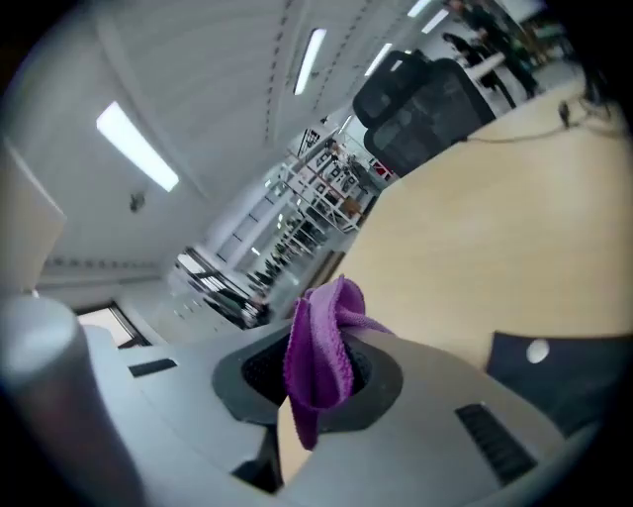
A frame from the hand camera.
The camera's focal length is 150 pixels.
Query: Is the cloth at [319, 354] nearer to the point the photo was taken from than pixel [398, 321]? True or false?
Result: true
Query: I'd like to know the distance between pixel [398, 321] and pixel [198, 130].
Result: About 270.8 centimetres apart.
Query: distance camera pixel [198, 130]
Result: I'd say 139.2 centimetres.
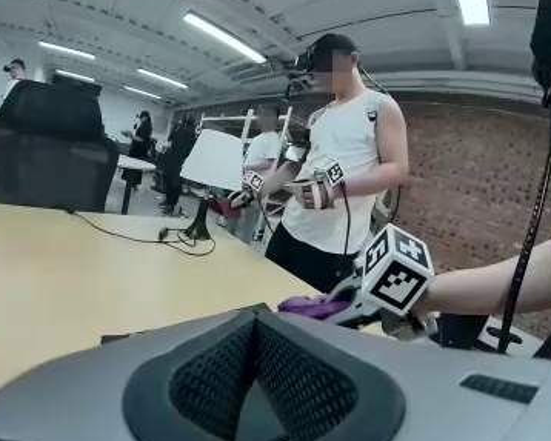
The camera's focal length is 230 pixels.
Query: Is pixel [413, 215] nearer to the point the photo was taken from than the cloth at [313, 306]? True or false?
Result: false
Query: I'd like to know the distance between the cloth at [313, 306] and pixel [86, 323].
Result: About 35.1 centimetres apart.
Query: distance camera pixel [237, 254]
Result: I'd say 75.5 centimetres.
